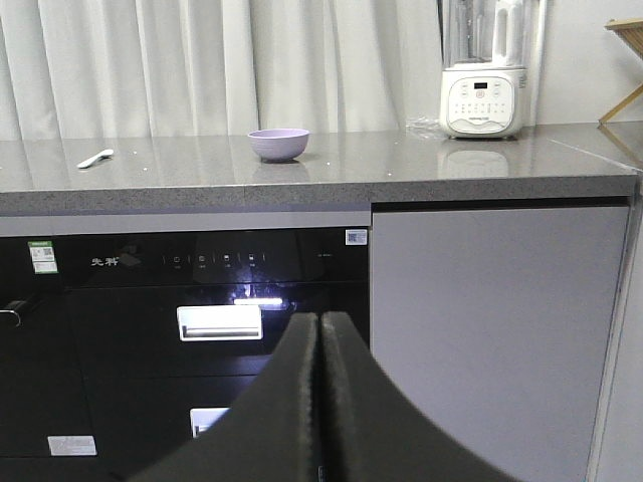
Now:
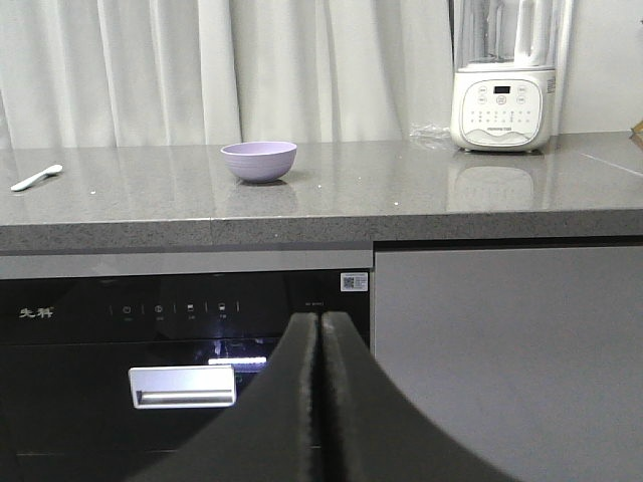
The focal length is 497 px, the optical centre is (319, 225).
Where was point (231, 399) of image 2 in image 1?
[258, 333]
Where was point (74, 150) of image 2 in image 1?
[115, 139]
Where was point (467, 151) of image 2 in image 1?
[453, 138]
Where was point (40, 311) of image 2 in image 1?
[108, 260]
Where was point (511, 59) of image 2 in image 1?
[490, 60]
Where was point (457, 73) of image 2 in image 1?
[444, 72]
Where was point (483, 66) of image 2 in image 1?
[466, 66]
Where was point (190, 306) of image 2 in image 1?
[226, 257]
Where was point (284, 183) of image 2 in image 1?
[298, 162]
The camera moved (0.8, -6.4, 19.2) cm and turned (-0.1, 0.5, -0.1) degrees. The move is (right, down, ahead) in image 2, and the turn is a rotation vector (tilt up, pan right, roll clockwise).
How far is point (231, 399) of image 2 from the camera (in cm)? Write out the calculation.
Same point in image 1: (258, 333)
Lens distortion: small
Without the rotation = (258, 333) rotated by (0.1, -0.5, 0.1) degrees = (253, 332)
Disparity in y = 332 - 399 = -67 px
Pixels from centre = 332 - 225 = 107 px
Depth = (focal length * move down - pixels from centre * move ahead) / disparity = (497 * (-6.4) - 107 * 19.2) / (-67) = (-3180.8 - 2054.4) / (-67) = -5235.2 / (-67) = 78.1 cm
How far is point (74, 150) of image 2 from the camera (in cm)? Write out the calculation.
Same point in image 1: (115, 139)
Lens distortion: small
Without the rotation = (115, 139) rotated by (0.1, -0.5, 0.1) degrees = (110, 137)
Disparity in x = 110 - 74 = 36 px
Pixels from centre = 110 - 319 = -209 px
Depth = (focal length * move right - pixels from centre * move ahead) / disparity = (497 * 0.8 - (-209) * 19.2) / 36 = (397.6 - (-4012.8)) / 36 = 4410.4 / 36 = 122.5 cm
